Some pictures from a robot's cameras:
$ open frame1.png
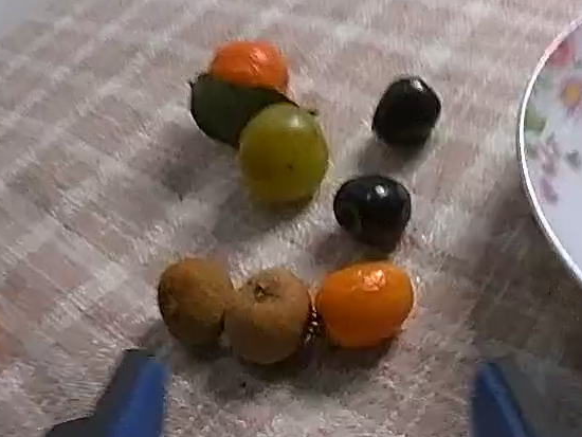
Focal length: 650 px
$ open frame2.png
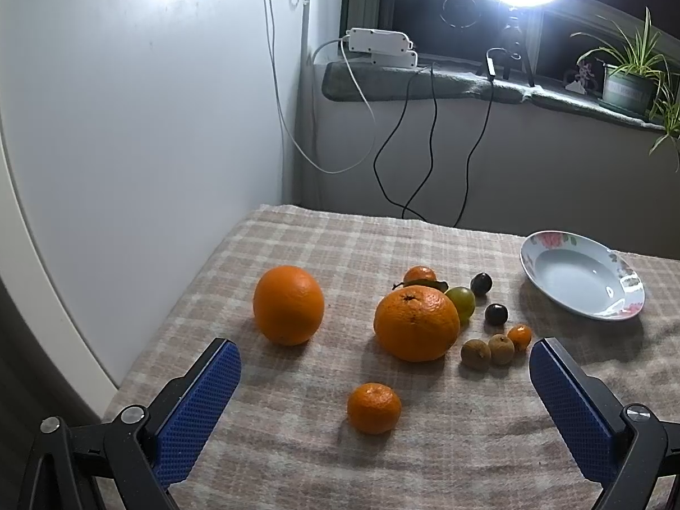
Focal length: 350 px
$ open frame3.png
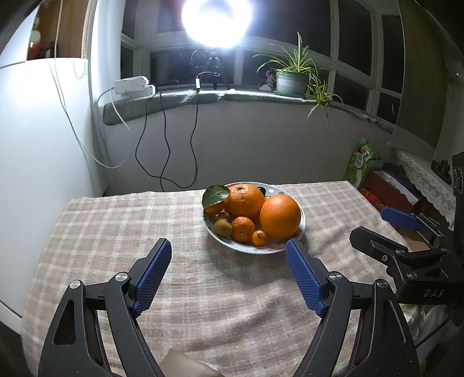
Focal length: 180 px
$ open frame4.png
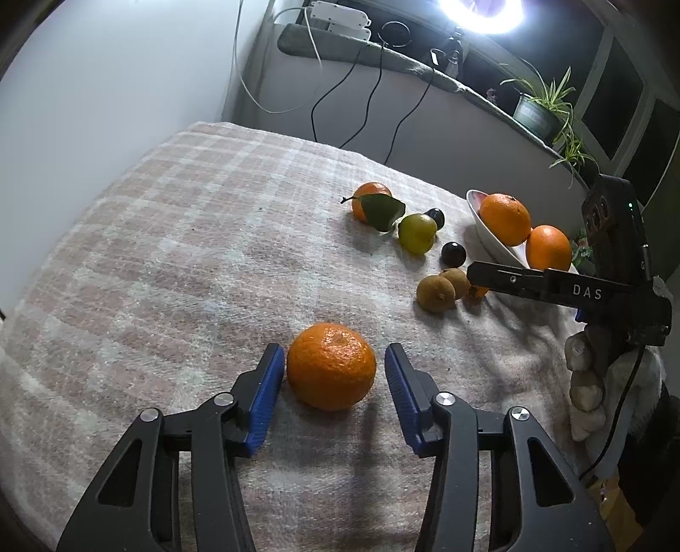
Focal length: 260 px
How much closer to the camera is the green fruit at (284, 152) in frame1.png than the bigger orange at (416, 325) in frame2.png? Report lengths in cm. 4.9 centimeters
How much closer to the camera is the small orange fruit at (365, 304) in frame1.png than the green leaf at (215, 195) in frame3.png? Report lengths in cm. 9.6 centimeters
